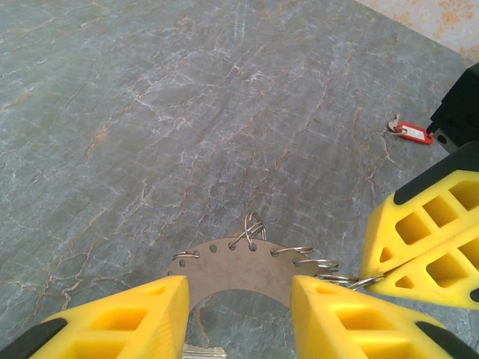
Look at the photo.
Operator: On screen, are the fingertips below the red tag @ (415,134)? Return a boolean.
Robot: true
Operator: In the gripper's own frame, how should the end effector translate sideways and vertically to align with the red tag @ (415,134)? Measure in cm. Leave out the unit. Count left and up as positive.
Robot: (-21.2, -3.2)
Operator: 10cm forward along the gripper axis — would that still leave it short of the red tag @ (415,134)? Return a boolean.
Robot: true
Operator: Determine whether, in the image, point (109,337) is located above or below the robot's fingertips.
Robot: below
